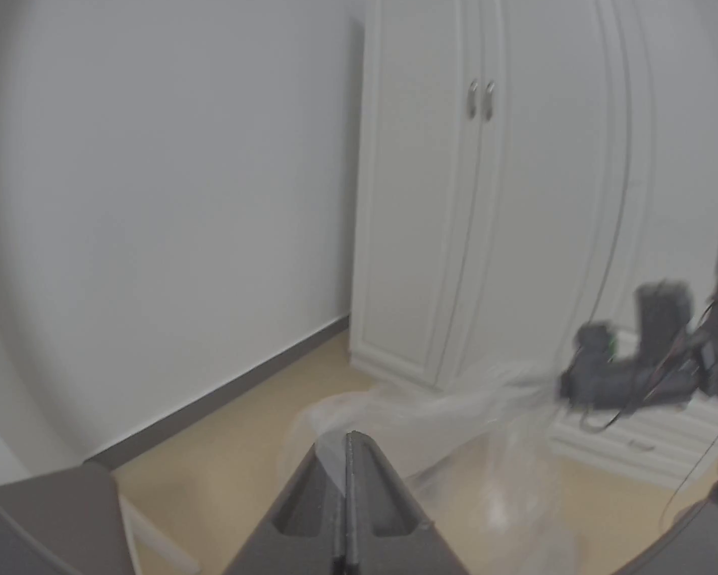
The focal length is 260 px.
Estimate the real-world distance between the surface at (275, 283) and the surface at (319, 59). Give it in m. 0.888 m
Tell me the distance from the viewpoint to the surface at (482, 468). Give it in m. 0.684 m
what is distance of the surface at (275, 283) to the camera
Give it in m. 0.950 m
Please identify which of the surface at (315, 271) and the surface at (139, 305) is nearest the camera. the surface at (139, 305)
